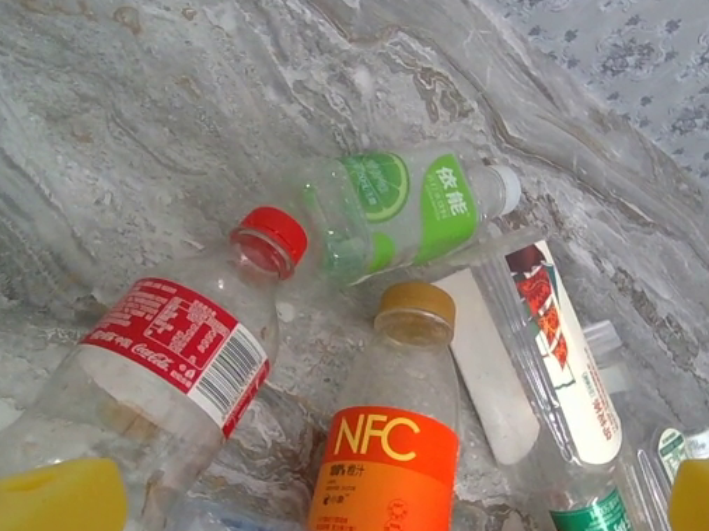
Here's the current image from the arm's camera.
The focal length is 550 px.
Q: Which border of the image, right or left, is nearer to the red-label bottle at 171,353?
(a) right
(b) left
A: b
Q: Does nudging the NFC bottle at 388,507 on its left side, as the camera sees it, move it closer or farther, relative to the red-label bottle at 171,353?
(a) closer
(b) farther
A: b
